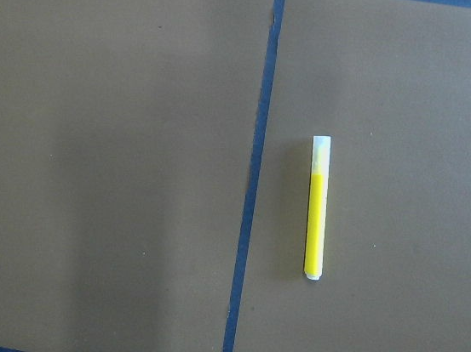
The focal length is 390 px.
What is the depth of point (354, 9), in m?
0.369
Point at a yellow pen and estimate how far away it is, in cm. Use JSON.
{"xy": [322, 143], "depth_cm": 36.5}
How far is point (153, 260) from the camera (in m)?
0.378
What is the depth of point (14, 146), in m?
0.385
